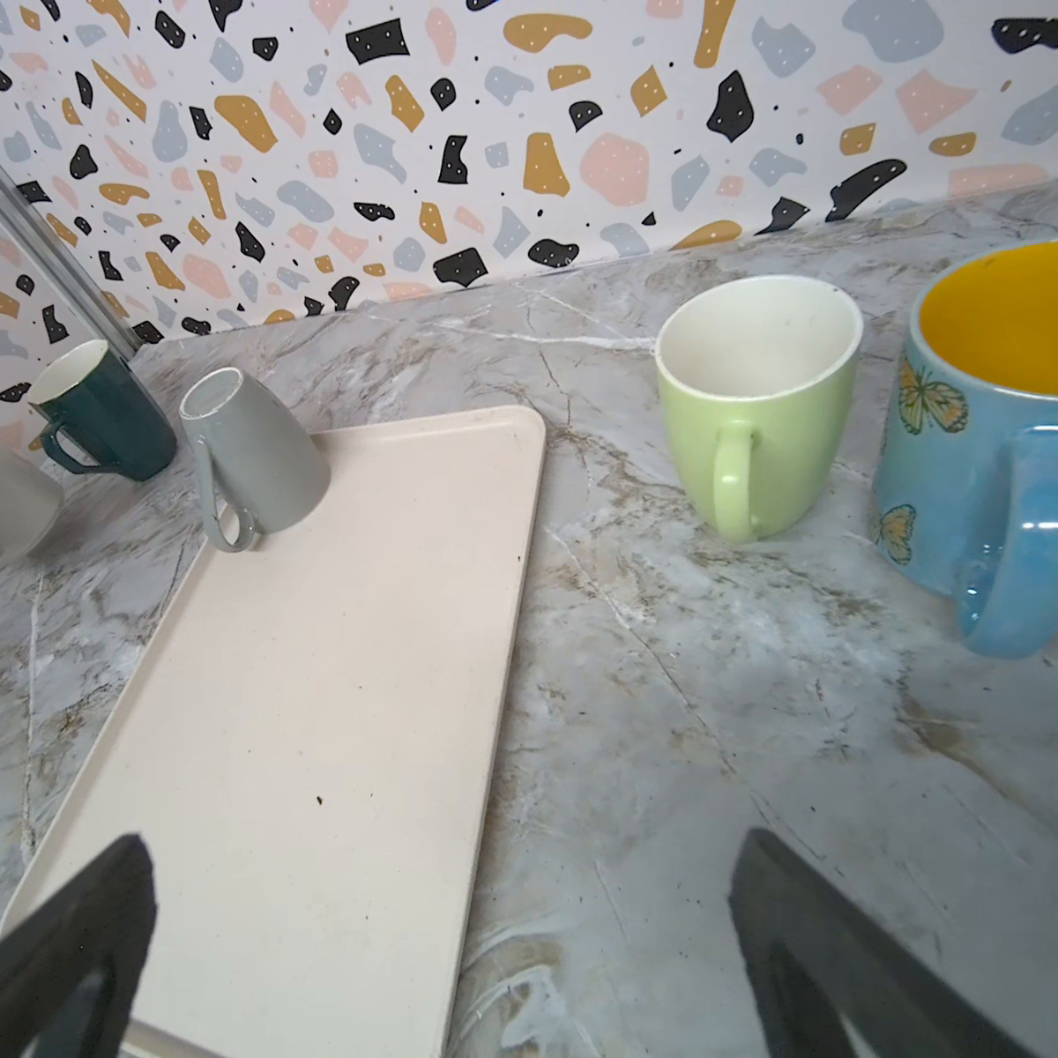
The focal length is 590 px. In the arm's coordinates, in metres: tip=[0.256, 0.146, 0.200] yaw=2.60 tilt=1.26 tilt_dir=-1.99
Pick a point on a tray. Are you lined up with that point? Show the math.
Tray: at (289, 758)
Spot straight below the gripper: (624, 1027)
Gap right in the picture ≈ -0.164 m
Gap up in the picture ≈ 0.118 m
Picture right, in the arm's axes = (cos(yaw), sin(yaw)) = (cos(2.60), sin(2.60)) = (-0.857, 0.516)
Picture up, in the arm's axes = (-sin(yaw), cos(yaw)) = (-0.516, -0.857)
Move = gap right × picture right + gap up × picture up = -0.164 × (-0.857, 0.516) + 0.118 × (-0.516, -0.857) = (0.080, -0.186) m
New position = tip + move = (0.256, 0.146) + (0.080, -0.186) = (0.336, -0.040) m
Length of the move = √(0.080² + (-0.186)²) = 0.202 m
Lined up (within 0.02 m)? 0.202 ≥ 0.02, so no
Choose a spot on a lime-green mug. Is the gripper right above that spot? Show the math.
Lime-green mug: at (759, 343)
Spot straight below the gripper: (624, 1027)
Gap right in the picture ≈ 0.128 m
Gap up in the picture ≈ 0.239 m
Picture right, in the arm's axes = (cos(yaw), sin(yaw)) = (cos(2.60), sin(2.60)) = (-0.857, 0.516)
Picture up, in the arm's axes = (-sin(yaw), cos(yaw)) = (-0.516, -0.857)
Move = gap right × picture right + gap up × picture up = 0.128 × (-0.857, 0.516) + 0.239 × (-0.516, -0.857) = (-0.233, -0.139) m
New position = tip + move = (0.256, 0.146) + (-0.233, -0.139) = (0.023, 0.007) m
Length of the move = √((-0.233)² + (-0.139)²) = 0.271 m
Lined up (within 0.02 m)? 0.271 ≥ 0.02, so no
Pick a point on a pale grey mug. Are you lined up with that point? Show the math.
Pale grey mug: at (259, 457)
Spot straight below the gripper: (624, 1027)
Gap right in the picture ≈ -0.185 m
Gap up in the picture ≈ 0.298 m
Picture right, in the arm's axes = (cos(yaw), sin(yaw)) = (cos(2.60), sin(2.60)) = (-0.857, 0.516)
Picture up, in the arm's axes = (-sin(yaw), cos(yaw)) = (-0.516, -0.857)
Move = gap right × picture right + gap up × picture up = -0.185 × (-0.857, 0.516) + 0.298 × (-0.516, -0.857) = (0.005, -0.351) m
New position = tip + move = (0.256, 0.146) + (0.005, -0.351) = (0.261, -0.205) m
Length of the move = √(0.005² + (-0.351)²) = 0.351 m
Lined up (within 0.02 m)? 0.351 ≥ 0.02, so no
